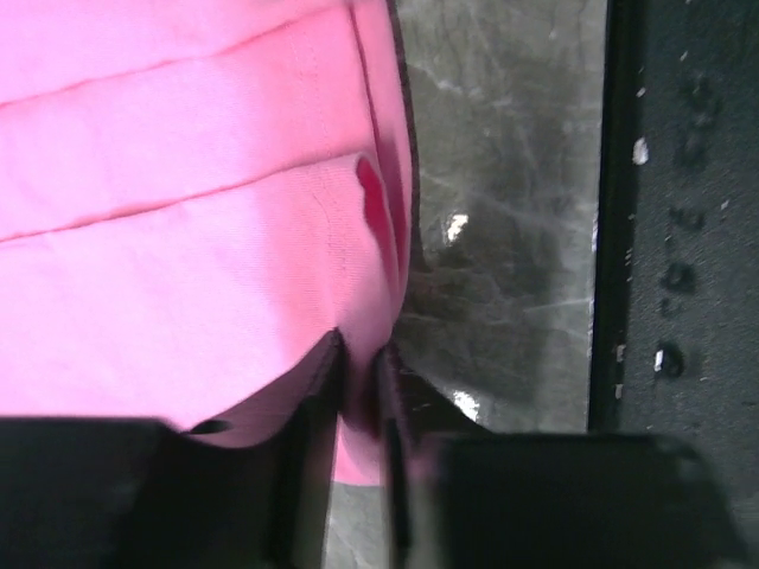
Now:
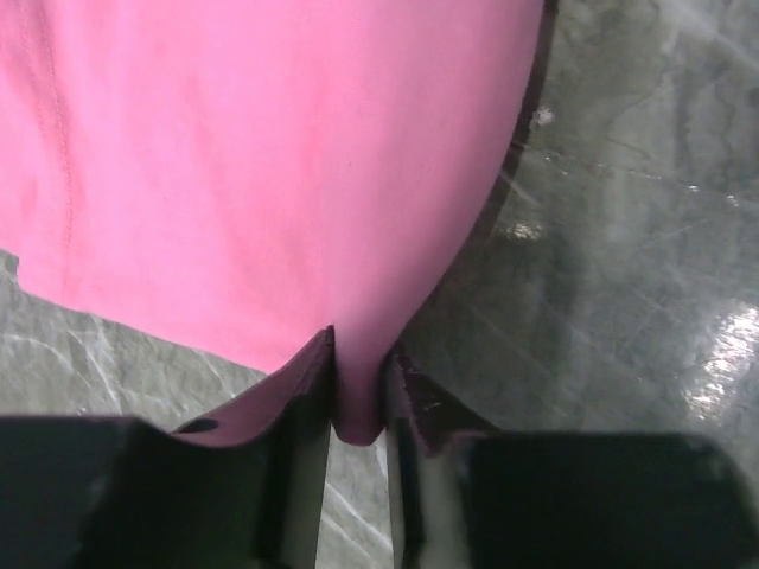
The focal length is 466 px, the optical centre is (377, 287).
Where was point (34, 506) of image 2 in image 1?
on the gripper
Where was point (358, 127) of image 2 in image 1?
out of view
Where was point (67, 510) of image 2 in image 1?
on the gripper
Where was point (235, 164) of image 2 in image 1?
out of view
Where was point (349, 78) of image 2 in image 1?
out of view
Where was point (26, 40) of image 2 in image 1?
out of view
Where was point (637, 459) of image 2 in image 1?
on the gripper
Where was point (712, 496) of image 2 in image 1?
on the gripper
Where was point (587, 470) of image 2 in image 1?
on the gripper
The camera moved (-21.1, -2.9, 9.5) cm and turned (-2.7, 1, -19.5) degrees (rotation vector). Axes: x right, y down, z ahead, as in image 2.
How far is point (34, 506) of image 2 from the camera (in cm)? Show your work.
Match in image 1: it moves with the camera, so can't triangulate
Depth by eye ≈ 3.0 cm
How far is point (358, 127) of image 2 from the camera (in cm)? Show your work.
Match in image 1: out of view, so can't triangulate
Depth by eye ≈ 13.4 cm
